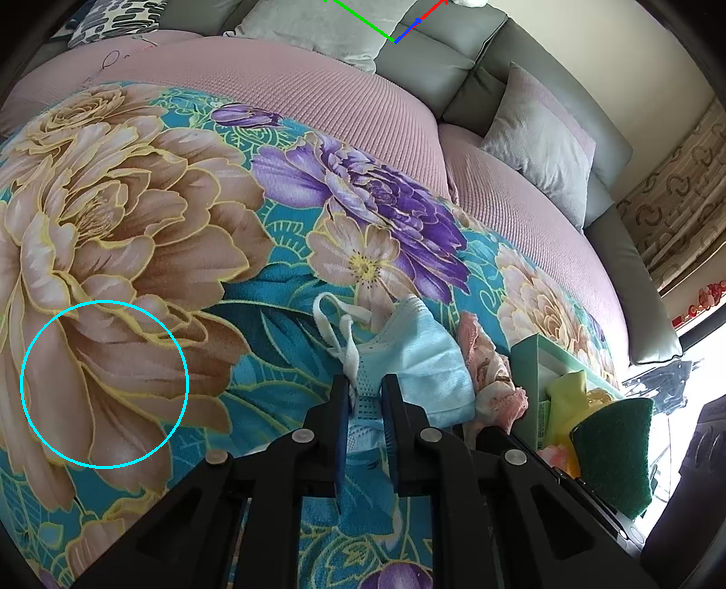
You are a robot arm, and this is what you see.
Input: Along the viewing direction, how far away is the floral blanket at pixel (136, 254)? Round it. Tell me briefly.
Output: 11 cm, roughly.
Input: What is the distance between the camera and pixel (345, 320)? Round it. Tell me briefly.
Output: Estimated at 15 cm.
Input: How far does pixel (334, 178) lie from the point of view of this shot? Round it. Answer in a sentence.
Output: It's roughly 21 cm from the lens.
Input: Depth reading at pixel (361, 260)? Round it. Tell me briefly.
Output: About 18 cm from the camera.
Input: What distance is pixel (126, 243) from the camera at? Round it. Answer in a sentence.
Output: That's 11 cm.
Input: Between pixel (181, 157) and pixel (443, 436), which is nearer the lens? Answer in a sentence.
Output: Pixel (443, 436) is in front.
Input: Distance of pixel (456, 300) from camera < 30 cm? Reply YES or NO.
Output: YES
